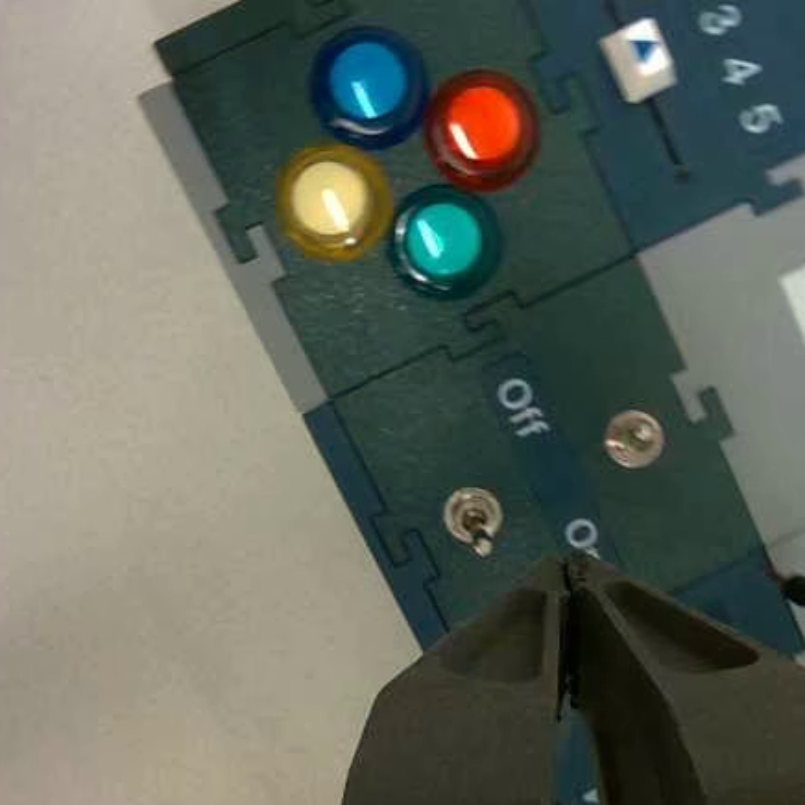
The real-world width of the top switch near (636, 442) is close to 1.8 cm.
The distance from the camera to the top switch near (636, 442) is 23.5 cm.
Going straight from the top switch near (636, 442) to the slider near (643, 56) covers 10.6 cm.
